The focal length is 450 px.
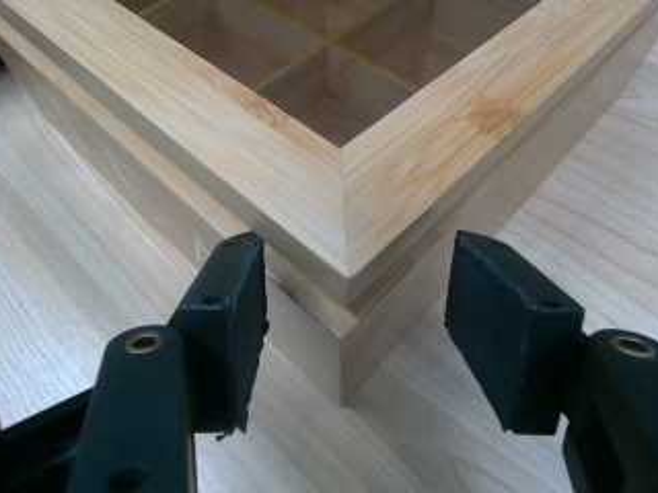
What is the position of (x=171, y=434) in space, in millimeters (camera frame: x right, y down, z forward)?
(-17, 21, 49)

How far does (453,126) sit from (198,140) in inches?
2.21

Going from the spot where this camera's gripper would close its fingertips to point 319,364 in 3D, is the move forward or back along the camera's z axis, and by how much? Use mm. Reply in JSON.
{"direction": "forward", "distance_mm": 20}

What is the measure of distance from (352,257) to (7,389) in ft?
0.55

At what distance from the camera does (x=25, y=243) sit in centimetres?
20.8

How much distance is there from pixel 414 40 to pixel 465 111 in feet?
0.40

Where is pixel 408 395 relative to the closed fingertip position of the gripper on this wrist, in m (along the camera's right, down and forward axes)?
(0.025, 0.049, 0.055)

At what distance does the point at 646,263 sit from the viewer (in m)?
0.20

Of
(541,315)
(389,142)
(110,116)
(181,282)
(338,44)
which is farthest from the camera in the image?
(181,282)

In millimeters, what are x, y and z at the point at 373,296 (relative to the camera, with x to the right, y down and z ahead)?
(9, 11, 96)

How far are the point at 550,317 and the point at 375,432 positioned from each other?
0.11 metres

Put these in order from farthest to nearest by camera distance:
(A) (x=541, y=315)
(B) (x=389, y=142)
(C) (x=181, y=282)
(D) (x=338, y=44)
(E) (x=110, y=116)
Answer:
(C) (x=181, y=282) → (D) (x=338, y=44) → (E) (x=110, y=116) → (B) (x=389, y=142) → (A) (x=541, y=315)

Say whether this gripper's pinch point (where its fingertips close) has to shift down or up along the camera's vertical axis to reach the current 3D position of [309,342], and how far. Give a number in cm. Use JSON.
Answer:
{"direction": "down", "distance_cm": 1.9}

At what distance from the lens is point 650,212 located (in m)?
0.21

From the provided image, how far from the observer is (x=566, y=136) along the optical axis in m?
0.19

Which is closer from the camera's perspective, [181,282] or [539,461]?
[539,461]

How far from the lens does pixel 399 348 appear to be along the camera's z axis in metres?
0.18

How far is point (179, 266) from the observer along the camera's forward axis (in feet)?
0.66

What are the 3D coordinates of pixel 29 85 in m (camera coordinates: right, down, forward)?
(-0.144, -0.078, 0.209)

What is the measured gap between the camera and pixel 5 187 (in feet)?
0.74

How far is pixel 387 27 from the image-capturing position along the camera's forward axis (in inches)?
7.37

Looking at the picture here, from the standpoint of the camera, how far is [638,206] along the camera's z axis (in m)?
0.21

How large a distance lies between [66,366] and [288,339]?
9.9 centimetres

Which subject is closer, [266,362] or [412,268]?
[412,268]

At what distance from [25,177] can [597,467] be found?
0.27m

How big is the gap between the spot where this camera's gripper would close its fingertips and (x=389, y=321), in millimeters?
27

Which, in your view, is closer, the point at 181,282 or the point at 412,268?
the point at 412,268
